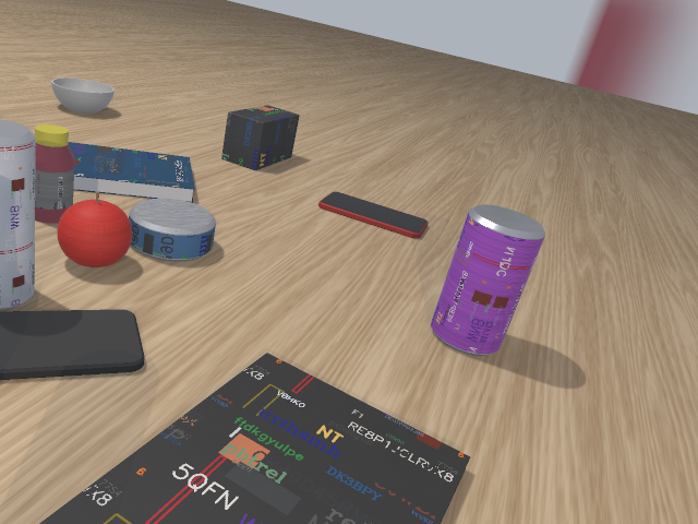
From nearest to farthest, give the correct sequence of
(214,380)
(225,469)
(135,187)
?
(225,469) → (214,380) → (135,187)

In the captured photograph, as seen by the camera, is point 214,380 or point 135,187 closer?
point 214,380

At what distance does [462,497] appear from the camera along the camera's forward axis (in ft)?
1.231

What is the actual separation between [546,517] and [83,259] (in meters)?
0.403

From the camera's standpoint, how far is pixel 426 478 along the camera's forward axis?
36.5cm

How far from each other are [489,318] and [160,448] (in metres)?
0.298

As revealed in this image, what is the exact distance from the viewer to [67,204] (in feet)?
1.906

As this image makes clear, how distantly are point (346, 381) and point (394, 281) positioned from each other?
0.673 ft

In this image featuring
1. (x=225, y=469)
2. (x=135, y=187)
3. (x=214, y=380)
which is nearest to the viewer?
(x=225, y=469)

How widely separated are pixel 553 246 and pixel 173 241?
56.2cm

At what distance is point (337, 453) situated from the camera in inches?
14.40

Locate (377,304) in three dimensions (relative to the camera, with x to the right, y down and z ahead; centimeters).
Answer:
(2.8, 4.1, 58.4)

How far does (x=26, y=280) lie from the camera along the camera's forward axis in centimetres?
43.5

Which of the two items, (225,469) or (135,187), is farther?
(135,187)

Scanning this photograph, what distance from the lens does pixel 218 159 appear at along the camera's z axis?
89.1 centimetres

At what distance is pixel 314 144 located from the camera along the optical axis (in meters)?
1.109

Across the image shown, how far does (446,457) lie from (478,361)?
0.156 meters

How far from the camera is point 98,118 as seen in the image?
3.117 feet

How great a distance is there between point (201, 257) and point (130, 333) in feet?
0.541

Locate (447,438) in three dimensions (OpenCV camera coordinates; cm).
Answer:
(6.9, 12.4, 42.4)

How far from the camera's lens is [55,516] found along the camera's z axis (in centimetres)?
27.8

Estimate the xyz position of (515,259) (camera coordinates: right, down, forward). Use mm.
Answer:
(136, -2, 495)
